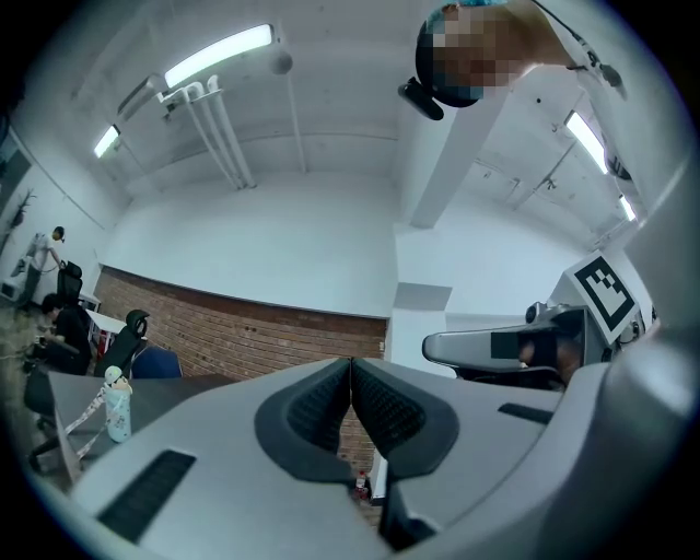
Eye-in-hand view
### What's the camera depth reading for the spot at pixel 389,247? (Unit: m) Just the number.
1.49

### The spot at pixel 247,280 and the spot at pixel 209,303: distance? (Unit: m) Just the number.
0.54

### Given 3 metres, is the spot at pixel 236,348 nearer the camera than that? True or false?
true

### Compute the depth of the spot at pixel 475,222 in camera coordinates. (Unit: m) Just the number.
1.69

### If you measured straight from the spot at pixel 485,308 to the spot at pixel 475,222 with a ruler, what would you get? (Unit: m) Just the number.
1.09

